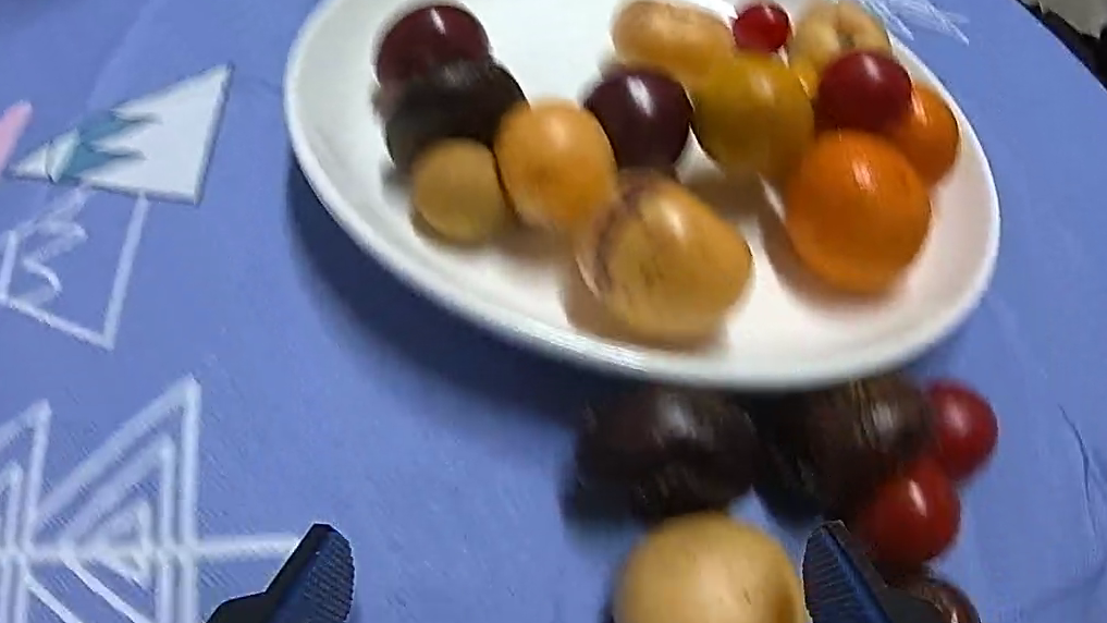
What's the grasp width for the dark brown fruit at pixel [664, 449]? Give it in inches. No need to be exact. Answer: That'd be about 1 in.
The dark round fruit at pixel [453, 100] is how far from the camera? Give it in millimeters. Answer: Depth: 173 mm.
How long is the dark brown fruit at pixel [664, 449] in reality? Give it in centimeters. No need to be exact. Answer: Around 4 cm long.
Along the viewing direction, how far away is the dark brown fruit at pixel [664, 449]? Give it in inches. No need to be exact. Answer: Roughly 5 in from the viewpoint.
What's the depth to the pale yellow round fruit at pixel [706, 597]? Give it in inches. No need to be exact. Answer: Estimated at 5 in.
